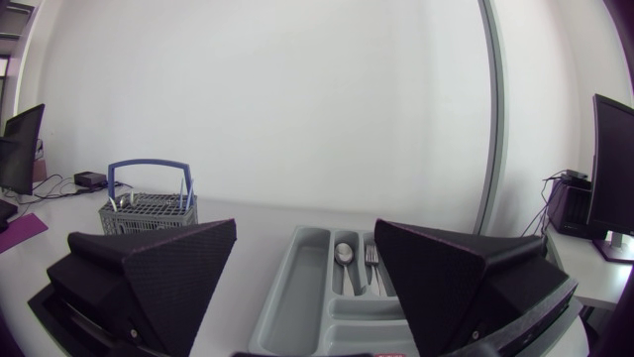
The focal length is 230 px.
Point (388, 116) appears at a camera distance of 75.9 centimeters.
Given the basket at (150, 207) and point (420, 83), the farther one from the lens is point (420, 83).
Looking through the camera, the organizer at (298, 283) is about 39.0 centimeters away.
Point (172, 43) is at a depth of 76.1 centimeters.
